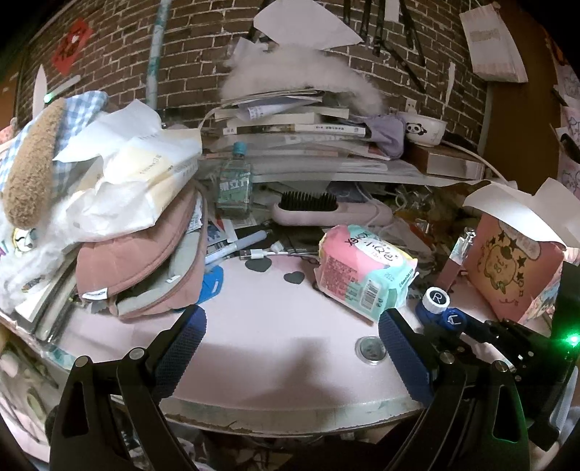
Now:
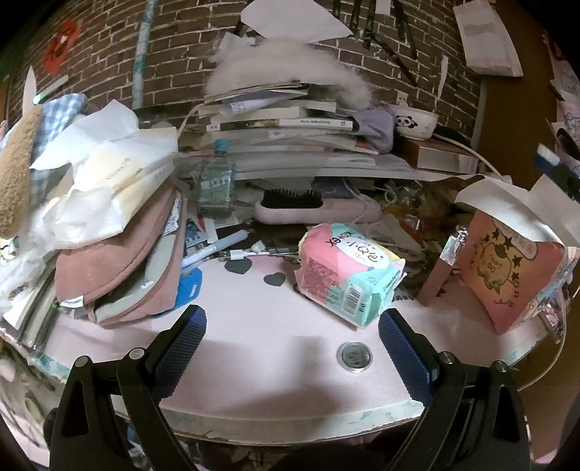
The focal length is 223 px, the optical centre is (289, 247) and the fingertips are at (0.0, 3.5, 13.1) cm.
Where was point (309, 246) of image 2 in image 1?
[329, 245]
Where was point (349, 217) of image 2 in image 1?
[363, 220]
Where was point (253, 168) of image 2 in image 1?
[270, 171]
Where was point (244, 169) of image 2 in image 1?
[261, 172]
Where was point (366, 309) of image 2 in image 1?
[383, 305]
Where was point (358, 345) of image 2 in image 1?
[374, 339]
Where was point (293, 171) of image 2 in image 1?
[309, 175]
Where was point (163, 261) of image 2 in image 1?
[189, 256]
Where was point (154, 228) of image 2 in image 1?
[180, 225]
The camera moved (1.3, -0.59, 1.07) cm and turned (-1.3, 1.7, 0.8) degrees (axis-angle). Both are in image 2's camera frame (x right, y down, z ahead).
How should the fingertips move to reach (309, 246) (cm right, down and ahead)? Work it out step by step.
Same point in image 1: (329, 245)
Lens distortion: small
Corrected for the turn = (329, 245) rotated by (1.3, -1.7, -0.8) degrees = (322, 239)
Shift in x = 322 − 309 = 13 px
Pixels from centre = 322 − 289 = 33 px
Depth = (focal length × move right − pixels from centre × move ahead) ÷ shift = (223 × 1.3 − 33 × 1.07) ÷ 13 = (289.9 − 35.31) ÷ 13 = 254.59 ÷ 13 = 19.6 cm
Right of the camera = (x − centre x) × depth ÷ focal length = (309 − 289) × 19.6 ÷ 223 = 1.8 cm
Down from the camera = (y − centre y) × depth ÷ focal length = (246 − 247) × 19.6 ÷ 223 = -0.1 cm
Offset = (right, down, depth) − fingertips = (1.8, -0.1, 19.6) − (0.0, 3.5, 13.1) = (1.8, -3.6, 6.5) cm
Between the fingers? no
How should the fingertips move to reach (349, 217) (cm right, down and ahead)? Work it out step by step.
Same point in image 1: (363, 220)
Lens distortion: small
Corrected for the turn = (363, 220) rotated by (1.3, -1.7, -0.8) degrees = (356, 214)
Shift in x = 356 − 349 = 7 px, too small to triangulate
Depth by eye ≈ 30.9 cm
Right of the camera ≈ 8.6 cm
Down from the camera ≈ -4.3 cm
Offset = (right, down, depth) − fingertips = (8.6, -4.3, 30.9) − (0.0, 3.5, 13.1) = (8.6, -7.8, 17.8) cm
Between the fingers? no
